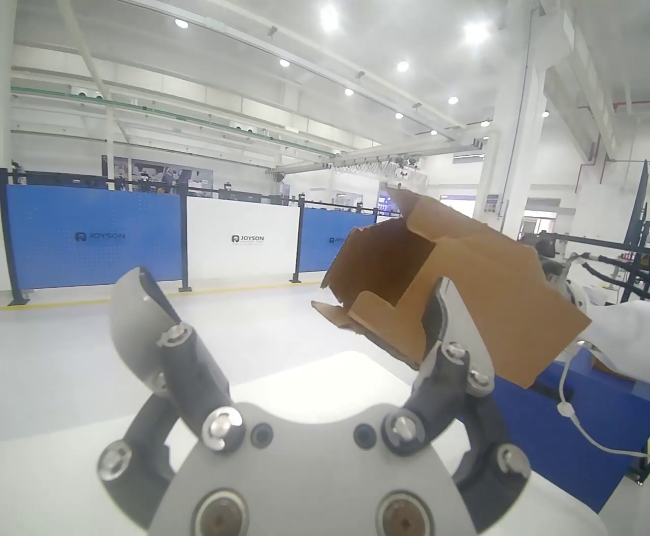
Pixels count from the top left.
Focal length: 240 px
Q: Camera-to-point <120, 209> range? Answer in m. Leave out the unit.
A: 2.37
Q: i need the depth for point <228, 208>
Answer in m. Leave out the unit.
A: 2.92
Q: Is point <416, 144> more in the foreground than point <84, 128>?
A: No.
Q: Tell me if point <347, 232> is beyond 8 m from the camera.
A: No.
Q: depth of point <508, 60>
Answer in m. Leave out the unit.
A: 4.30
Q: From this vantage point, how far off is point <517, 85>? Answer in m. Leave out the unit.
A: 4.29
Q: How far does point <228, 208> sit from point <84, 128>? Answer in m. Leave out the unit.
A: 4.07
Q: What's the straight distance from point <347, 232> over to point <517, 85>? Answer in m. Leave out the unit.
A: 4.51
